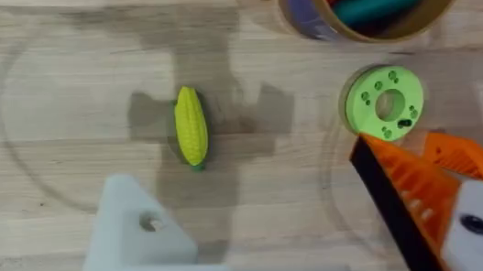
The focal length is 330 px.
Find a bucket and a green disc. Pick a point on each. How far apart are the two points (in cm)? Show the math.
Bucket: at (309, 14), depth ≈ 33.9 cm
Green disc: at (390, 83), depth ≈ 38.6 cm
Difference in the image plane ≈ 12.6 cm
Depth difference = 38.6 - 33.9 = 4.7 cm
Distance = √(difference in the image plane² + depth difference²) = √(12.6² + 4.7²) = 13.4 cm
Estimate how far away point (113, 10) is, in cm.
36.6
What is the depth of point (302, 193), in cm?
41.1
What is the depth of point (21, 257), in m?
0.37
